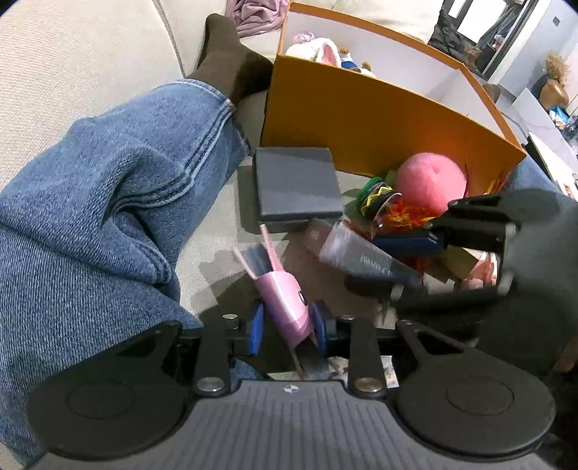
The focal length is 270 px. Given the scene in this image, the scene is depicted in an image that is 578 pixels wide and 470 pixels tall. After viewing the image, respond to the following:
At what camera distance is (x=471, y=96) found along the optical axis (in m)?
0.292

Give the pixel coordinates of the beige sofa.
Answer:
(72, 65)

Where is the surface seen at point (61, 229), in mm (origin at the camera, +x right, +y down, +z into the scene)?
(-88, -5, 76)

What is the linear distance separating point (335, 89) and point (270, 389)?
20.5 centimetres

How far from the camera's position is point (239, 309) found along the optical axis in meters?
0.207

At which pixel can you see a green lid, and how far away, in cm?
(365,190), 24.7 cm

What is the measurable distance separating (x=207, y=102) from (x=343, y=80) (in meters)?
0.115

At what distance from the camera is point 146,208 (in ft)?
0.407

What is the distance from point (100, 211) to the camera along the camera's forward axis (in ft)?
0.292

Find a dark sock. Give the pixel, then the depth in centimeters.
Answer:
(224, 54), 30.4 centimeters

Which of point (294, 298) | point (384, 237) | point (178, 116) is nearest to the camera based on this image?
point (294, 298)

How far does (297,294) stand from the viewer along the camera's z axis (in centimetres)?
14.4

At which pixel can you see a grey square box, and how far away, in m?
[296, 184], 0.225 m

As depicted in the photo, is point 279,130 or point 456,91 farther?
point 456,91

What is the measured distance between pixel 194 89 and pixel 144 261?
17.3 centimetres

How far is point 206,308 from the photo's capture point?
20.2 centimetres

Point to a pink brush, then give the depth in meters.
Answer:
(285, 295), 0.141 meters

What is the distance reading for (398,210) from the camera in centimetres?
23.1

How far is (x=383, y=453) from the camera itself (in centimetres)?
3.8

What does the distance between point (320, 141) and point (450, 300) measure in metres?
0.180

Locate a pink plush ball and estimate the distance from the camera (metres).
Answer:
(431,181), 0.215 metres

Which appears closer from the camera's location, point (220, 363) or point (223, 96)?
point (220, 363)

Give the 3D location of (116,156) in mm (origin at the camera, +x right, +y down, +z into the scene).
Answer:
(-79, -38, 100)
